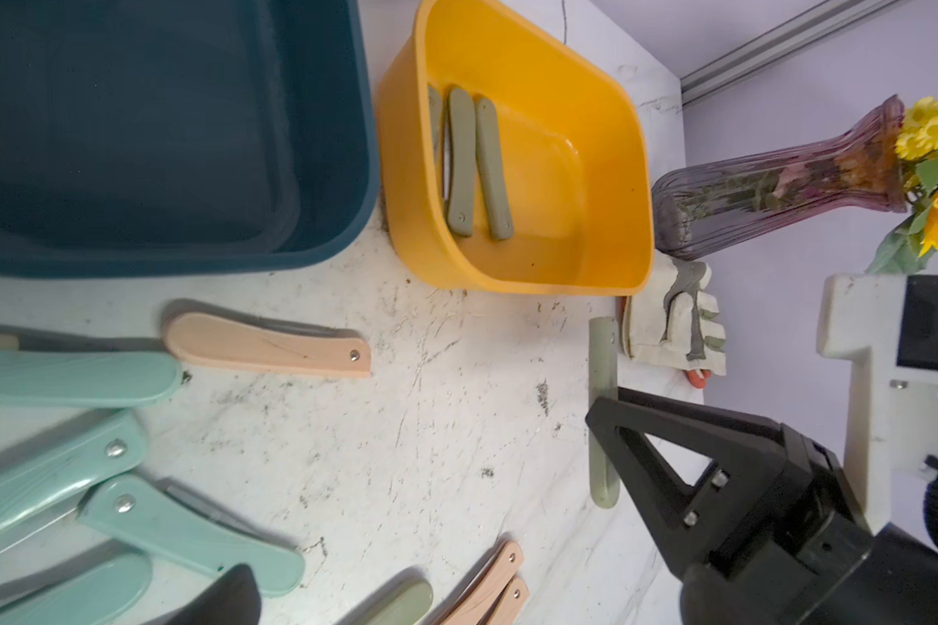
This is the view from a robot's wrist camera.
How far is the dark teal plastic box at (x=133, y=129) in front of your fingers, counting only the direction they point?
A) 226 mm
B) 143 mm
B)
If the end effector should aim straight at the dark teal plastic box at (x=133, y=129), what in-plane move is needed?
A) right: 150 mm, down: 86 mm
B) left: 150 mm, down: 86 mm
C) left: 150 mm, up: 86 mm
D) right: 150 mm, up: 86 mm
C)
